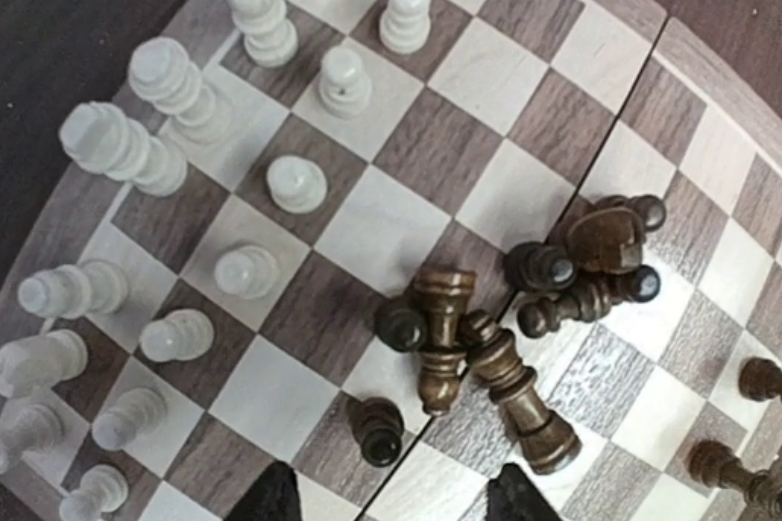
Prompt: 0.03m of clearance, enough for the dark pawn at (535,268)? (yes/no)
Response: Yes

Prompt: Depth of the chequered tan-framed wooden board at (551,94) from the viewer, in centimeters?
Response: 15.8cm

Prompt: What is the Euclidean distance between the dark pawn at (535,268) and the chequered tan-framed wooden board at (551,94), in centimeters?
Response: 6.1cm

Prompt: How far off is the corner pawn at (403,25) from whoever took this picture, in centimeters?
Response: 14.6cm

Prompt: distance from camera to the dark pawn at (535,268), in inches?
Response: 5.2in

